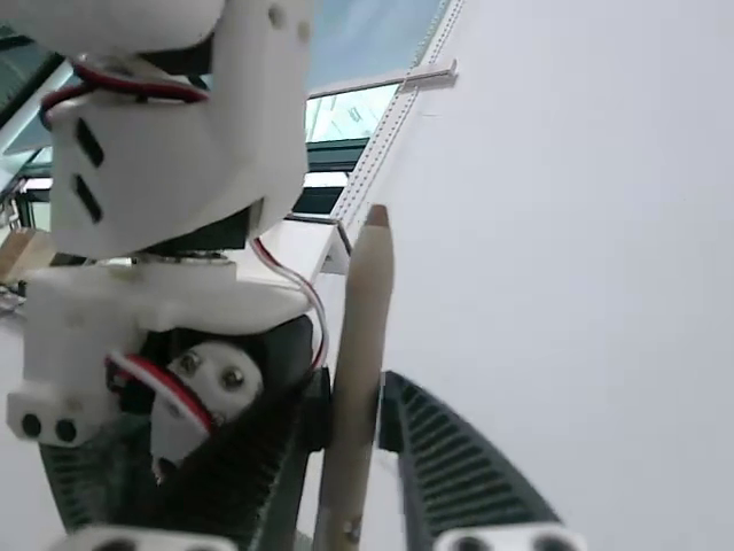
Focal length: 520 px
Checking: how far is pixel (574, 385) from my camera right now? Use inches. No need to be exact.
17
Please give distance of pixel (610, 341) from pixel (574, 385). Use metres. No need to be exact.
0.05
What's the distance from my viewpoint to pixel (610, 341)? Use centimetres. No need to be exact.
45
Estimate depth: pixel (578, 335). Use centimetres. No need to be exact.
47
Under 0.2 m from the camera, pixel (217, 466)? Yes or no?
Yes.
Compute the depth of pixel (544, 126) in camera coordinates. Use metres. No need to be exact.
0.65
